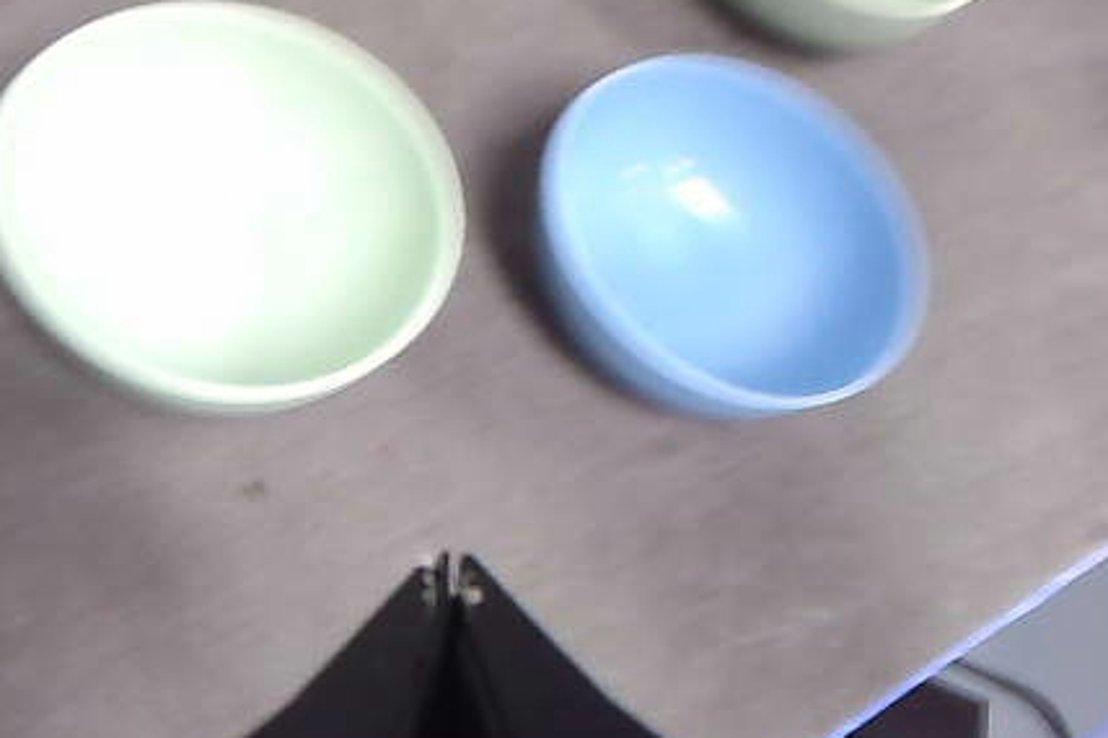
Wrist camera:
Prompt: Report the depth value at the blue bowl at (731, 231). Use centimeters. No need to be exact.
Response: approximately 45 centimeters

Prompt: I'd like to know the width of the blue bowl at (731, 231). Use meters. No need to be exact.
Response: approximately 0.14 meters

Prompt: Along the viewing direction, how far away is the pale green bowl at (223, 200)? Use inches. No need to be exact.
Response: approximately 16 inches

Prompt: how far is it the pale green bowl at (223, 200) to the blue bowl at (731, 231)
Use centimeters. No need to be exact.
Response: approximately 19 centimeters

